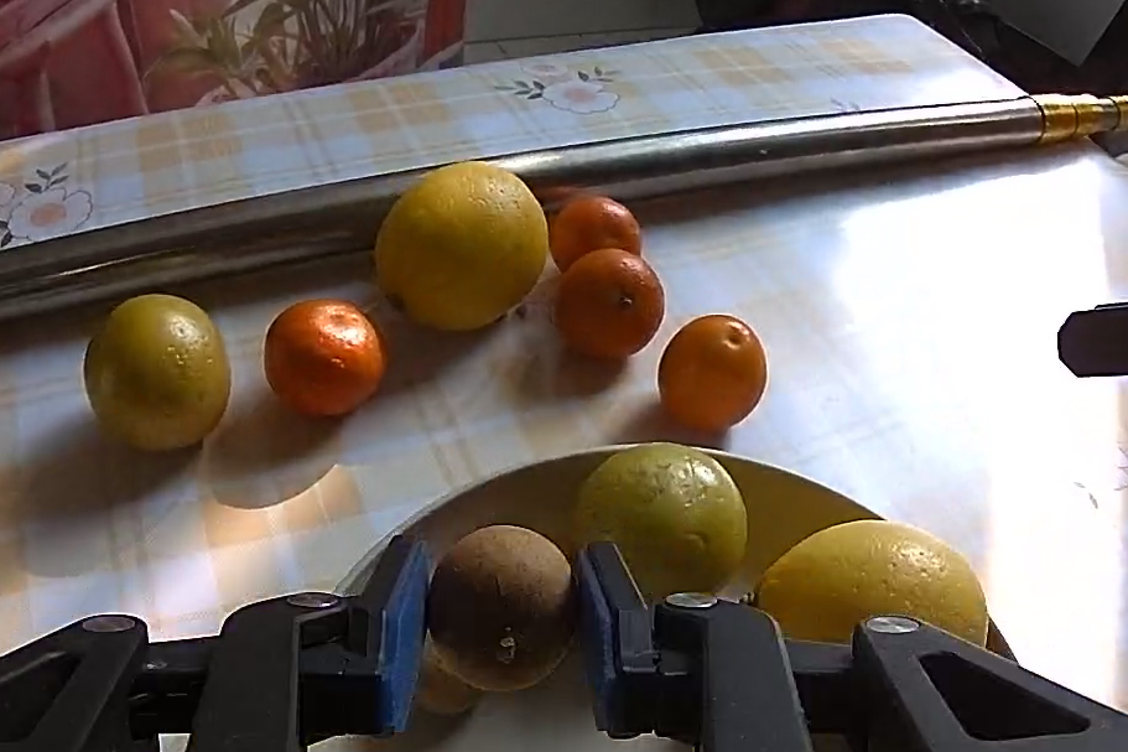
In the camera image, which one lacks the other on its right side: the big lemon at 462,243 or the green lemon at 669,506? the green lemon
If the arm must approach the big lemon at 462,243 from the side without crossing over the green lemon at 669,506 in the image, should it come from the left or right? left
